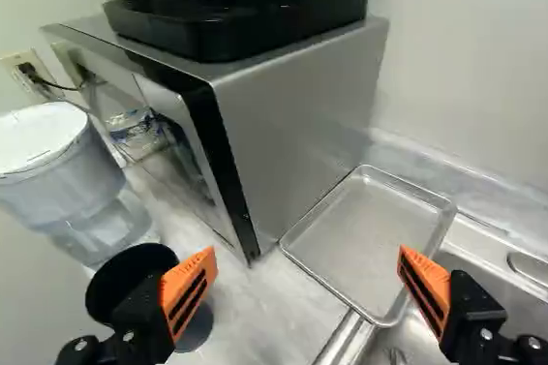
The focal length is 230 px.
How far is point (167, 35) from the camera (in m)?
0.23
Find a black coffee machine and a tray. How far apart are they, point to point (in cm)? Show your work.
Black coffee machine: at (206, 10), depth ≈ 23.3 cm
Tray: at (347, 242), depth ≈ 46.0 cm
Gap in the image plane ≈ 33.8 cm
Depth gap = 46.0 - 23.3 = 22.7 cm
Distance = sqrt(gap in the image plane^2 + depth gap^2) = sqrt(33.8^2 + 22.7^2) = 40.7 cm
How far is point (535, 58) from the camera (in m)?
0.33
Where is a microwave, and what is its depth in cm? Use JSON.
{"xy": [267, 129], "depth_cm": 26.7}
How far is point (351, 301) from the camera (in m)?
0.36
